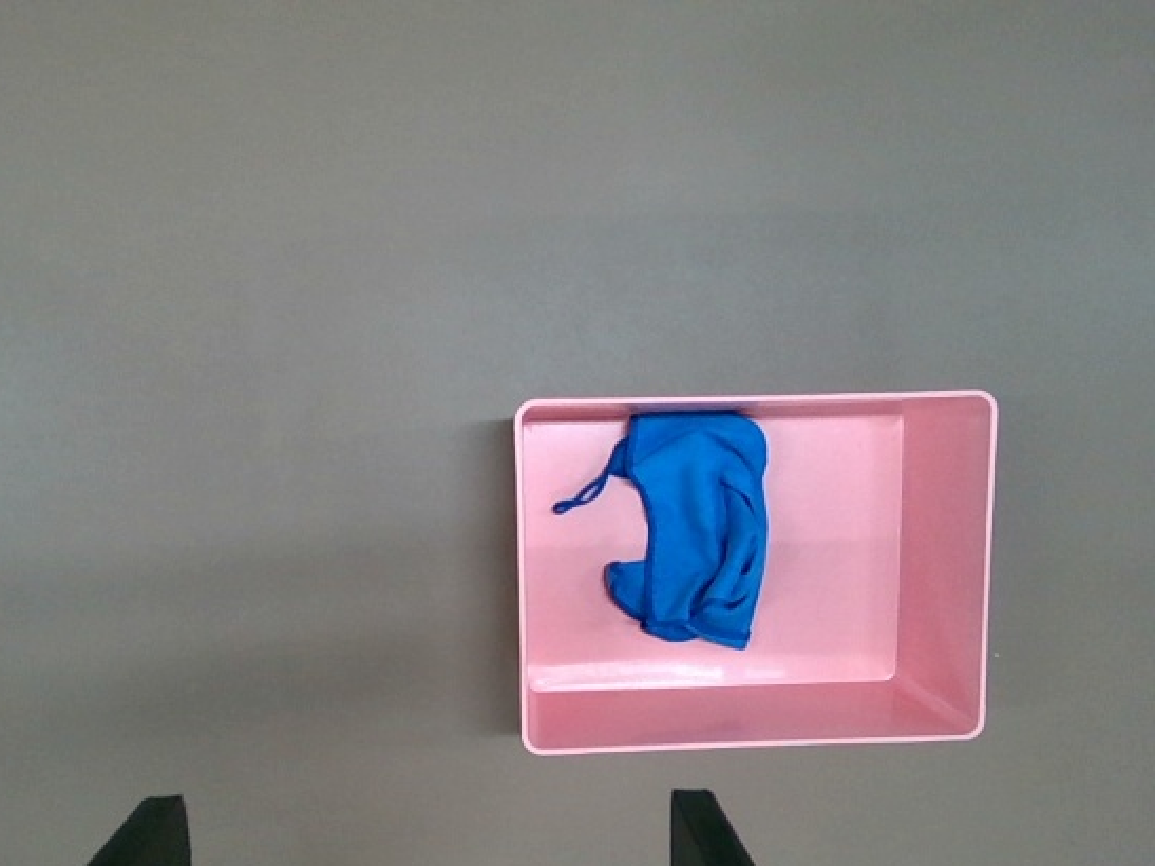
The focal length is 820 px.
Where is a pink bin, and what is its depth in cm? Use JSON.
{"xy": [866, 653], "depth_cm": 66.3}
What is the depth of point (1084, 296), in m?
0.628
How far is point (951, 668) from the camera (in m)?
0.607
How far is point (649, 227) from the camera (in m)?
0.618
